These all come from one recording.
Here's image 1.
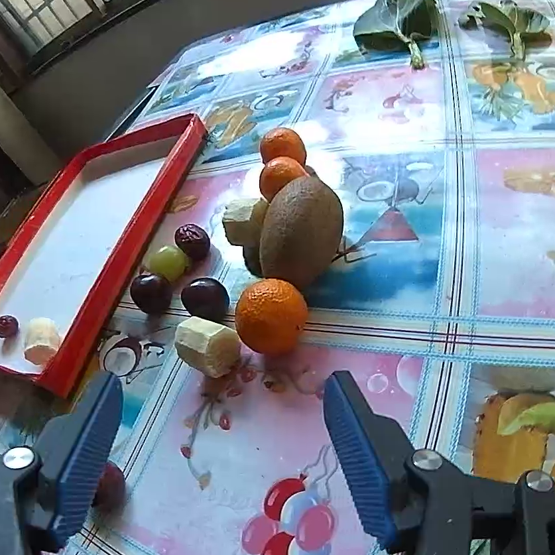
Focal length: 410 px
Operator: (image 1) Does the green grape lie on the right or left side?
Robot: left
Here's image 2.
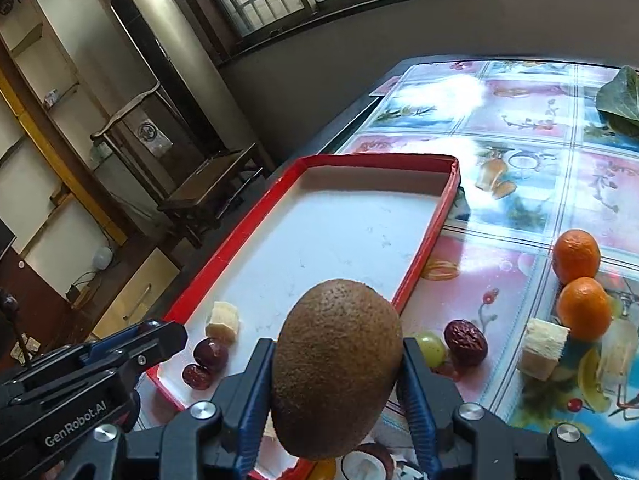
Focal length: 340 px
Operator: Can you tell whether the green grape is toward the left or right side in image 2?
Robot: right
